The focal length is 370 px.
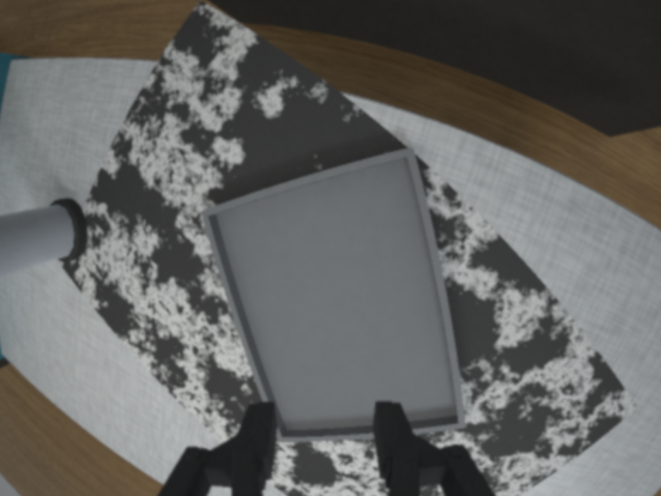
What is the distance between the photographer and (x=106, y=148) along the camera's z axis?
396 mm

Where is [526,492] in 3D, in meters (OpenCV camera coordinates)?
(0.242, 0.290, 0.334)

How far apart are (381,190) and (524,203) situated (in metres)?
0.13

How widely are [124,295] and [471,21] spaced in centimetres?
78.6

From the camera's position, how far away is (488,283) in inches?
12.34

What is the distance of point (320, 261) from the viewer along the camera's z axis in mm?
347

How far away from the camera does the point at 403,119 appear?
309 millimetres

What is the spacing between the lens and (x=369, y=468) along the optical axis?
1.243 ft

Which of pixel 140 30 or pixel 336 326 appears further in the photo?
pixel 140 30

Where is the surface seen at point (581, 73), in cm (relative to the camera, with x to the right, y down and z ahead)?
(52.9, -38.3, 60.3)

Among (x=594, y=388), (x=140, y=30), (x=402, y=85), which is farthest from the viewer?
(x=140, y=30)

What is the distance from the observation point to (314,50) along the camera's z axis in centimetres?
104.1

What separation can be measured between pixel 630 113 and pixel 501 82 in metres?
0.38

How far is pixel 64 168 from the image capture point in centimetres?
42.2

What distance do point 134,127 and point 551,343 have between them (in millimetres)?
507

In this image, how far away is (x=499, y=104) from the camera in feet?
3.08

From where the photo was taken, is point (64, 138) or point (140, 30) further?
point (140, 30)
